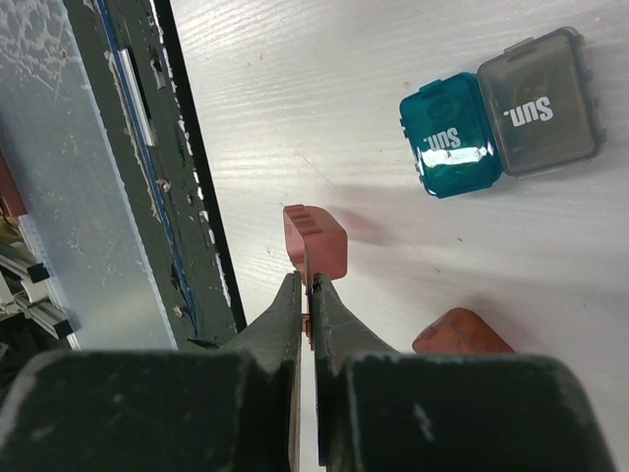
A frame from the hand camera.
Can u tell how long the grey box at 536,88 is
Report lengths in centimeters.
around 3.9 cm
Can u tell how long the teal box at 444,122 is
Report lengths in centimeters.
around 4.0 cm
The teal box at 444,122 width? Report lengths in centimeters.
I'd estimate 2.8 cm.
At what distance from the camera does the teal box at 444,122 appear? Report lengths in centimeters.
Estimated at 13.2 cm.
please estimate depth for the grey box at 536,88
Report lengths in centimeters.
Depth: 11.3 cm.
